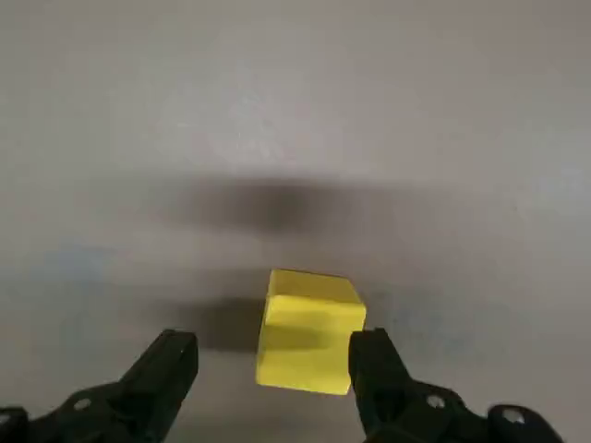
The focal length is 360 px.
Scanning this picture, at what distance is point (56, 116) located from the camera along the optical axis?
7.77 inches

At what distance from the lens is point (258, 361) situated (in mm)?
180

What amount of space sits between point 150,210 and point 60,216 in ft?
0.171

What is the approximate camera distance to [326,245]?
8.61 inches

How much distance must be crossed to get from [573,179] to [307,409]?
0.225 meters

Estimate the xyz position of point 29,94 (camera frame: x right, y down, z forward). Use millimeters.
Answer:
(-148, -72, 195)

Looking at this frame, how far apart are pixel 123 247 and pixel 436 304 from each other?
0.647 ft

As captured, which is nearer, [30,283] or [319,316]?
[319,316]

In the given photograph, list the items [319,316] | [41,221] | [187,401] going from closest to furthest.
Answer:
[319,316], [41,221], [187,401]

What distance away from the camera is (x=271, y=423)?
235 millimetres

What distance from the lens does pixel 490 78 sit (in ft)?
0.686

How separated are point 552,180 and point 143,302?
26.4 centimetres

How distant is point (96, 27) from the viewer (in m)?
0.192

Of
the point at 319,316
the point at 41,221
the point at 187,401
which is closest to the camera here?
the point at 319,316

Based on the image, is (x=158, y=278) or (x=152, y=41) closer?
(x=152, y=41)

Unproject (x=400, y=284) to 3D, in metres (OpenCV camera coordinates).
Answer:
(0.064, 0.038, 0.226)

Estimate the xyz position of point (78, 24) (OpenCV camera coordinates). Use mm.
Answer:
(-118, -108, 191)

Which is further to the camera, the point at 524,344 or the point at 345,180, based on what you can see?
the point at 524,344

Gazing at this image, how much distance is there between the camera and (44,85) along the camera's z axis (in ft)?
0.638

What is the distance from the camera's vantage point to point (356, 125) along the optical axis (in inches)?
8.21

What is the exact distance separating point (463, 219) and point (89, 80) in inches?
9.15

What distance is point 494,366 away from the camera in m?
0.239

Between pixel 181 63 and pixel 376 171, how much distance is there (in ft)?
0.415
